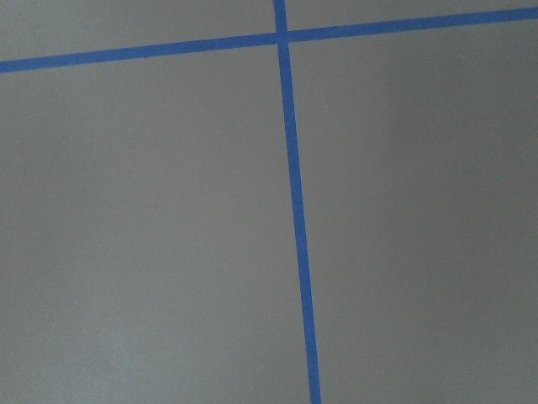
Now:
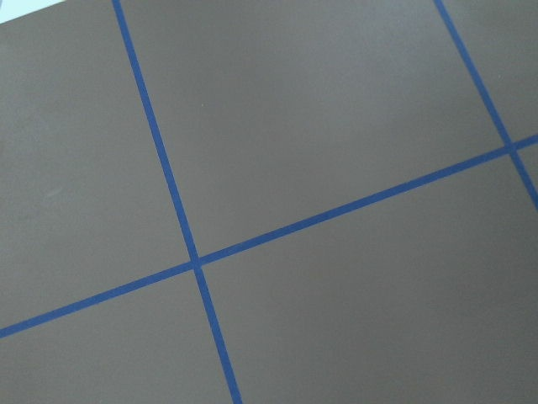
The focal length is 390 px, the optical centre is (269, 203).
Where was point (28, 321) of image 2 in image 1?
[50, 62]
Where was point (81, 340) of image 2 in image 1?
[117, 102]
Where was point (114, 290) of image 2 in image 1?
[168, 49]
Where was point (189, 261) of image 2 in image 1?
[275, 32]
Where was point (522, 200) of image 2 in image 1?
out of view
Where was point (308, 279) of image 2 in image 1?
[418, 97]
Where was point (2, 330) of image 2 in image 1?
[16, 65]
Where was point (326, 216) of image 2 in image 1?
[465, 21]
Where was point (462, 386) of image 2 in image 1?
out of view
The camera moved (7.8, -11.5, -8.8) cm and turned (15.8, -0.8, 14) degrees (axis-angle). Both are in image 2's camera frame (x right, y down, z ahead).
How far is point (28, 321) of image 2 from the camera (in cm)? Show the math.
In image 1: (50, 62)
Lens distortion: small
Corrected for the turn = (50, 62) rotated by (-15.8, 0.8, -14) degrees = (52, 227)
Parallax in y = 227 - 321 = -94 px
Pixels from centre = 227 - 203 = 24 px
Depth = (focal length * move down - pixels from centre * move ahead) / parallax = (390 * (-11.5) - 24 * (-8.8)) / (-94) = (-4485 - (-211.2)) / (-94) = -4273.8 / (-94) = 45.5 cm
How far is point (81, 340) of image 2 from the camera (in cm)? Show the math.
In image 1: (117, 102)
Lens distortion: small
Corrected for the turn = (117, 102) rotated by (-15.8, 0.8, -14) degrees = (120, 249)
Parallax in y = 249 - 340 = -91 px
Pixels from centre = 249 - 203 = 46 px
Depth = (focal length * move down - pixels from centre * move ahead) / parallax = (390 * (-11.5) - 46 * (-8.8)) / (-91) = (-4485 - (-404.8)) / (-91) = -4080.2 / (-91) = 44.8 cm
